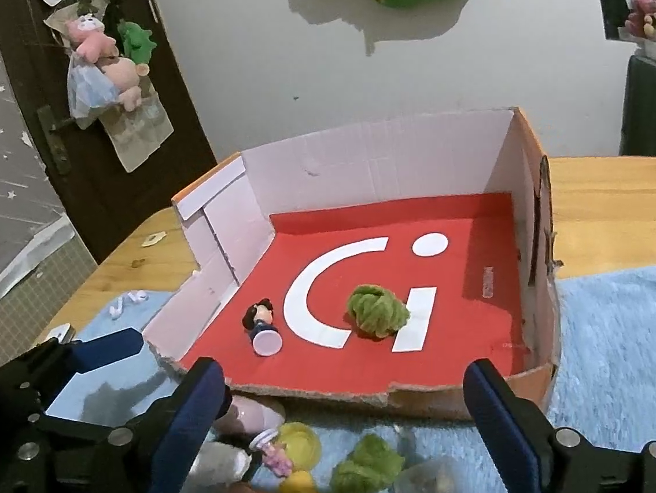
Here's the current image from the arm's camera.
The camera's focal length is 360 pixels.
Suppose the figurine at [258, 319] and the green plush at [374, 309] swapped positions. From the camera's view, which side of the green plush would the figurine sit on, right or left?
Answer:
right
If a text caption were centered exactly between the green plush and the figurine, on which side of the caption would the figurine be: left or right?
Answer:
left
